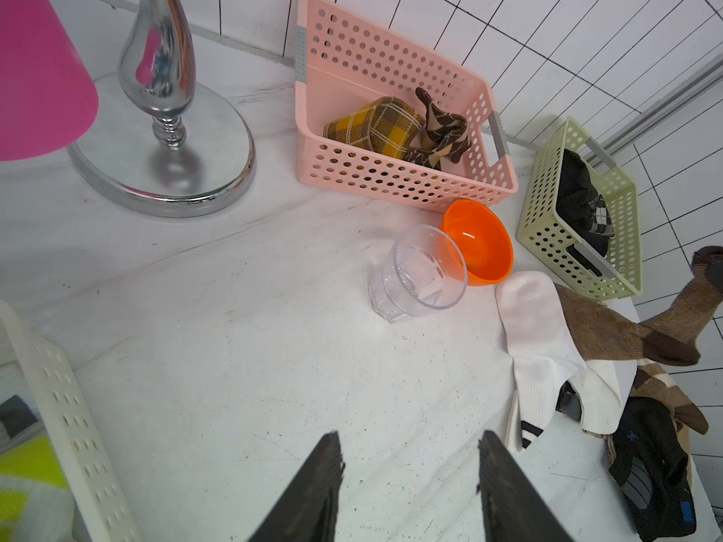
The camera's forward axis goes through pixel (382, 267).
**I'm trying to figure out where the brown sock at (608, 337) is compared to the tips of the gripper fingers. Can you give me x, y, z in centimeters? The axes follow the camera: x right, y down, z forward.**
(25.4, 2.4, 27.5)

